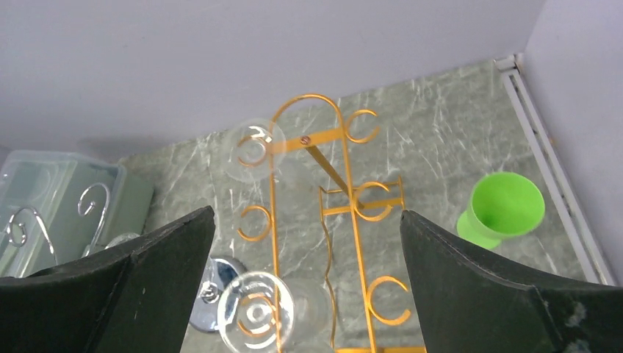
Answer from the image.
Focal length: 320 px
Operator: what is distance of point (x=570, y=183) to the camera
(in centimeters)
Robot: 56.2cm, roughly.
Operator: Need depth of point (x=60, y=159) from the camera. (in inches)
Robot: Close to 23.6in.
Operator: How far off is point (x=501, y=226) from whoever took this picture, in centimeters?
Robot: 45.1cm, roughly.
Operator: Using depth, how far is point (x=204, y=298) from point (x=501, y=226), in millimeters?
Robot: Straight line: 539mm.
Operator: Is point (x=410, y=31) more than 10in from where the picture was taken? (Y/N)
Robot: Y
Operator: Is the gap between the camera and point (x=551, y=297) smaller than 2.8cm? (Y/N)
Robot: N
